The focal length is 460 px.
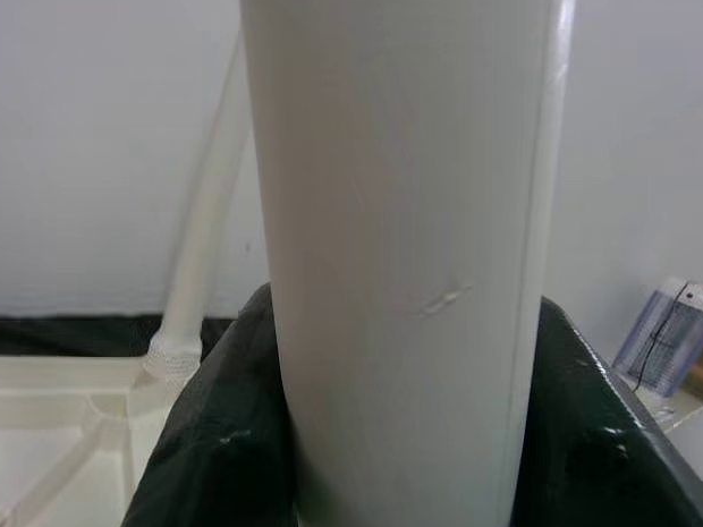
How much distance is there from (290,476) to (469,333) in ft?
0.10

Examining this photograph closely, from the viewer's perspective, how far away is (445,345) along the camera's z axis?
0.05m

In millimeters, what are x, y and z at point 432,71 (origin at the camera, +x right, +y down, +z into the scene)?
(9, -22, 53)

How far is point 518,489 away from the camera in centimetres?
6.0

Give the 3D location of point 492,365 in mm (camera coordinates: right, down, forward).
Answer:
(17, 12, 56)

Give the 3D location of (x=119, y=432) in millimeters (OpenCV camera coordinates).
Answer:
(-188, 137, 371)

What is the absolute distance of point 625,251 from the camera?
0.81m

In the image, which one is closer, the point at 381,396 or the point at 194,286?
the point at 381,396

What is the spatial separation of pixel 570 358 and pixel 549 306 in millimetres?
12

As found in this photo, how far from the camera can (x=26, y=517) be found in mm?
292

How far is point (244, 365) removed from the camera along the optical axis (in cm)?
6.1

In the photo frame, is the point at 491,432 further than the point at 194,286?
No

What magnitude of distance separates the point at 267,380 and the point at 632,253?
919 millimetres

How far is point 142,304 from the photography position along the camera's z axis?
0.52 metres

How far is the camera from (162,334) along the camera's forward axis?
420 millimetres

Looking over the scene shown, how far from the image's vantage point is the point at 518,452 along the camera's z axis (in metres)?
0.06

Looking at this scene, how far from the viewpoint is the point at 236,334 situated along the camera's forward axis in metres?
0.07

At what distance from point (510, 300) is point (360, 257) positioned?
0.75 inches

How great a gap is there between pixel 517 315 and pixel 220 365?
3.9 centimetres
